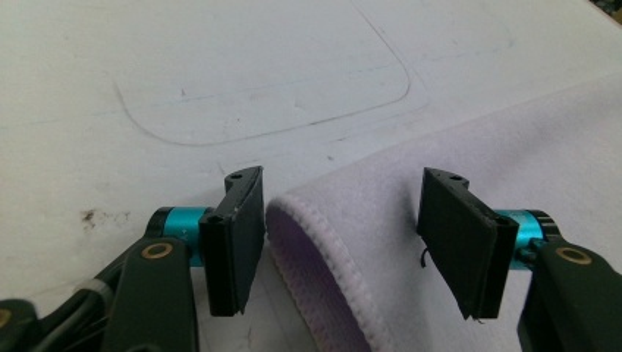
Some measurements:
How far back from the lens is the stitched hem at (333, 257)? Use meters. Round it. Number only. 0.07
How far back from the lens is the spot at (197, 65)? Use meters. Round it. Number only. 0.14
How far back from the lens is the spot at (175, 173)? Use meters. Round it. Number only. 0.11
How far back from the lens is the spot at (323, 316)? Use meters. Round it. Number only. 0.08
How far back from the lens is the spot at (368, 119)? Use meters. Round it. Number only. 0.15
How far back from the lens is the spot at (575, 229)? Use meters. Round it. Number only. 0.15
